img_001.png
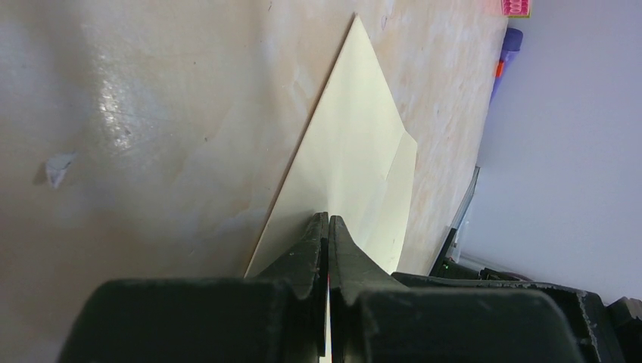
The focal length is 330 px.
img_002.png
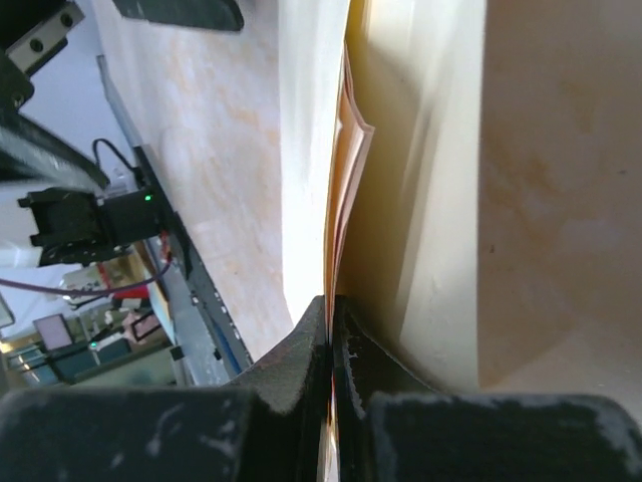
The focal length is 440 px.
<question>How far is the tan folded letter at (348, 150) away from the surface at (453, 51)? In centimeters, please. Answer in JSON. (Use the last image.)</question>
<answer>{"result_cm": 3.5}</answer>
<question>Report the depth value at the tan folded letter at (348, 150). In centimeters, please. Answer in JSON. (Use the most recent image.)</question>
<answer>{"result_cm": 11.6}</answer>
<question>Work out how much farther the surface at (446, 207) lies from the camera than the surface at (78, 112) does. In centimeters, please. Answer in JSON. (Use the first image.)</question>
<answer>{"result_cm": 44.1}</answer>
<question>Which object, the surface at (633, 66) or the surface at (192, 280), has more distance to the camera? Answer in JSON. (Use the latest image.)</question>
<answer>{"result": "surface at (192, 280)"}</answer>
